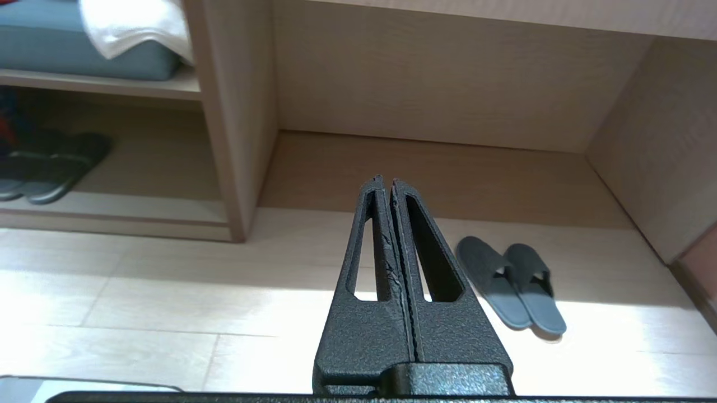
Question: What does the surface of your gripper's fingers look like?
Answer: They are black with a rough, finely speckled texture.

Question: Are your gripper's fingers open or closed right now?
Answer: Closed, or nearly so

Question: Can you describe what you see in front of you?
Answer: My black gripper points toward a pair of grey slippers on a pale floor by a light wood unit, with dark footwear and a blue-grey item with white cloth on the shelves to the left.

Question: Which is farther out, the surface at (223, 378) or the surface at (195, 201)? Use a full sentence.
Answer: Of the pair the surface at (223, 378) and the surface at (195, 201), the one farther out is the surface at (195, 201).

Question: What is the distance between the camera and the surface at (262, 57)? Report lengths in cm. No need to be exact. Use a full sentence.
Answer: The distance between the lens and the surface at (262, 57) is 96 centimetres.

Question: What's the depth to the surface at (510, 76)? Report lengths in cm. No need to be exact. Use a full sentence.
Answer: The estimated depth of the surface at (510, 76) from the camera is 117 centimetres.

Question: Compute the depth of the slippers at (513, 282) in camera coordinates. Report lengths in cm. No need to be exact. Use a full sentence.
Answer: The distance between the lens and the slippers at (513, 282) is 90 centimetres.

